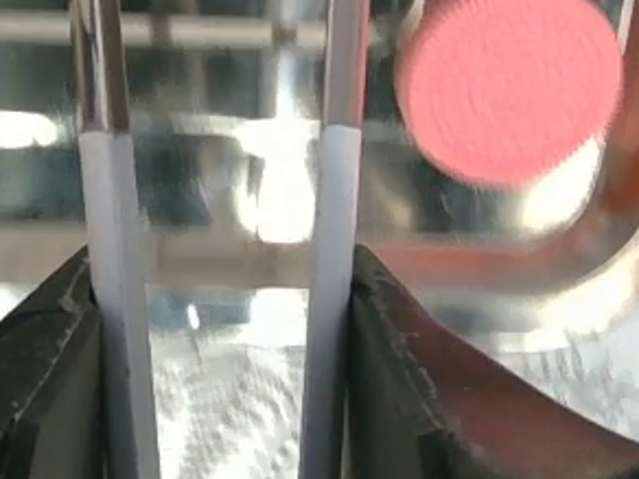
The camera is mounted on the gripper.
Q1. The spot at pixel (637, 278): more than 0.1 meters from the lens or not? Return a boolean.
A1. True

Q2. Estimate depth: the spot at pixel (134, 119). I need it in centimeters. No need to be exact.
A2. Roughly 20 centimeters

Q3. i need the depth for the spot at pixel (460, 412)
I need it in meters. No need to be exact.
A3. Roughly 0.08 meters

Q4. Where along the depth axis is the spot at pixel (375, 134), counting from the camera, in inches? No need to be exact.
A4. Roughly 8 inches

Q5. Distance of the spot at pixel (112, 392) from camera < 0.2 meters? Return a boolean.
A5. True

